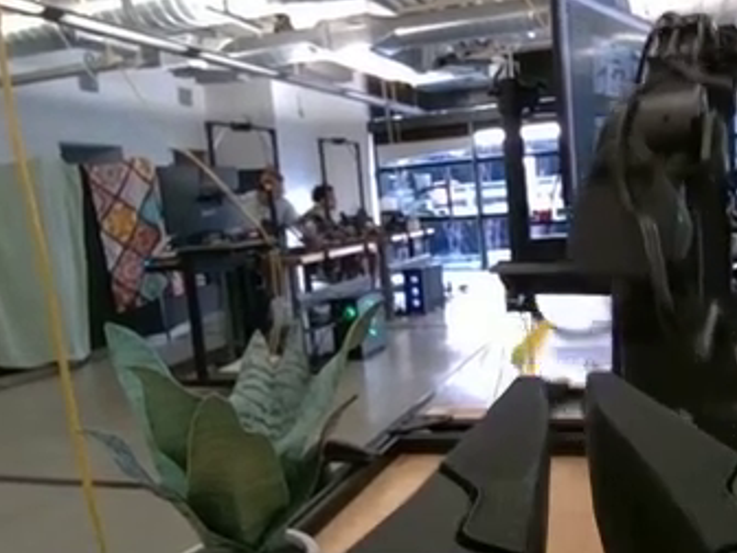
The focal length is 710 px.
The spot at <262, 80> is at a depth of 594.4 cm.
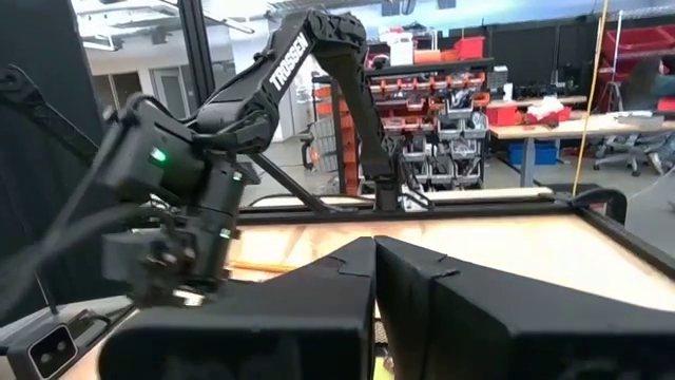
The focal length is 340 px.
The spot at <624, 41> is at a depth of 332.7 cm.
